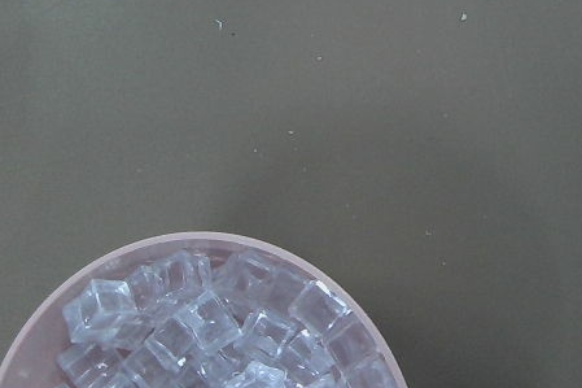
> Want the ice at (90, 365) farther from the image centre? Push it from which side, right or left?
Right
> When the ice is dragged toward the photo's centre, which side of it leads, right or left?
Right
